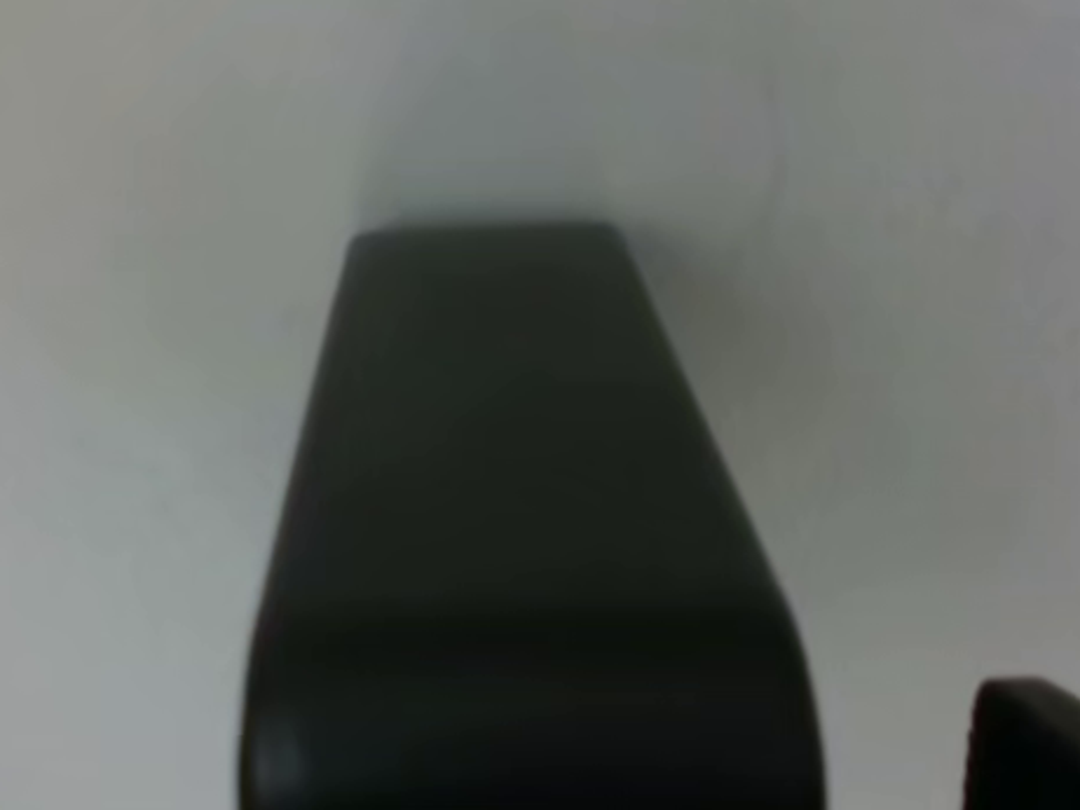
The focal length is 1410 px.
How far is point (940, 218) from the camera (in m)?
0.168
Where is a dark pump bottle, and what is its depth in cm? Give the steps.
Pixel: (530, 612)
Endpoints: (265, 591), (781, 591)
Size in the image = 781 − 265 = 516 px
True size ≈ 3.2 cm
Distance = focal length × true size ÷ size in the image = 1410 × 3.2 ÷ 516 = 8.7 cm
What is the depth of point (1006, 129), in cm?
16.3
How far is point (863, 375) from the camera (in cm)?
17.5
